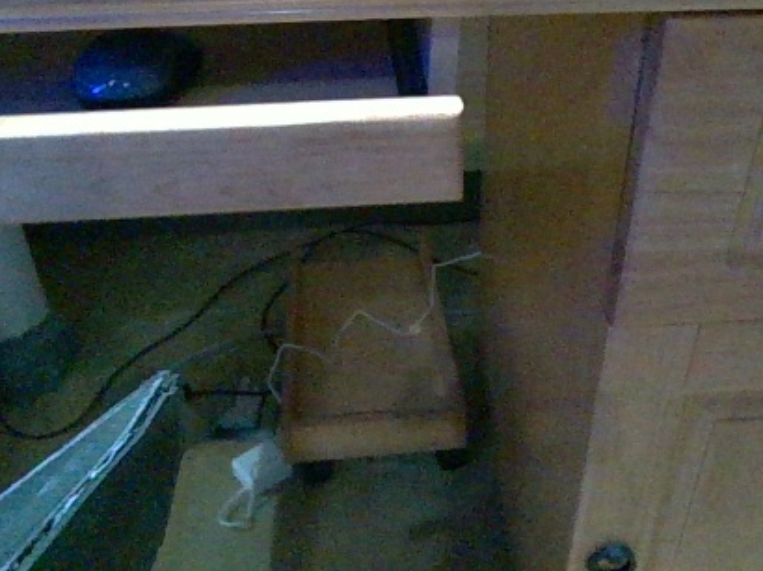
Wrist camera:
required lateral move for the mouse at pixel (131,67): Left
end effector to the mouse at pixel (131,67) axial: 26cm
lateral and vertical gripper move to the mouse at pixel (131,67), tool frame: Left by 14cm and down by 3cm
